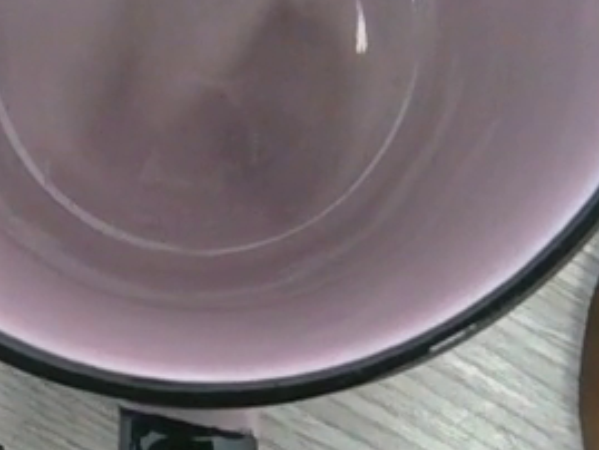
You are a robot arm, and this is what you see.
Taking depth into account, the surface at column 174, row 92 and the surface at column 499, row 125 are 0.07 metres apart.
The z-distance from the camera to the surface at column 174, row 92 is 0.17 metres.
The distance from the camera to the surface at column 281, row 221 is 0.17 metres.
